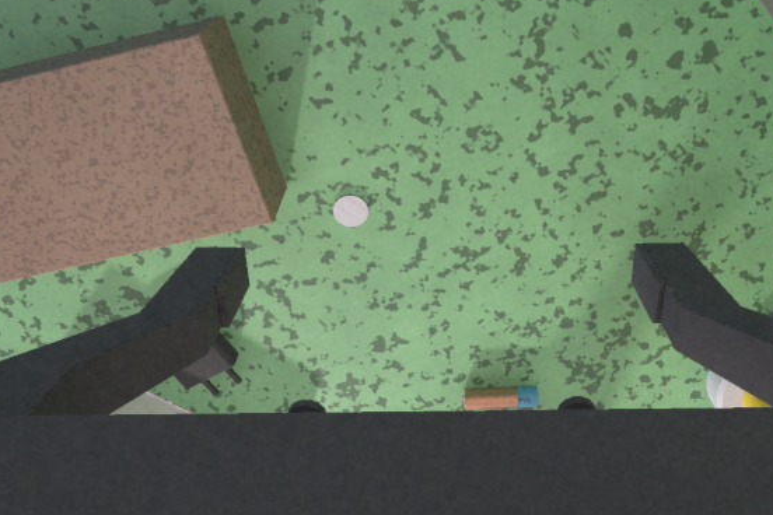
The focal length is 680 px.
[INFO] gripper aim correction toward the battery (centimeters; positive means right and up): 4.1, -22.9
[INFO] depth of the box at column 97, row 151 (centimeters): 33.5
[INFO] lateral correction for the box at column 97, row 151: left
[INFO] measured fingertip distance to the coin (centimeters): 25.4
[INFO] fingertip plane to the battery (centimeters): 23.0
[INFO] jaw tips to pixel column 636, row 105 forward along the approach axis (centimeters): 23.5
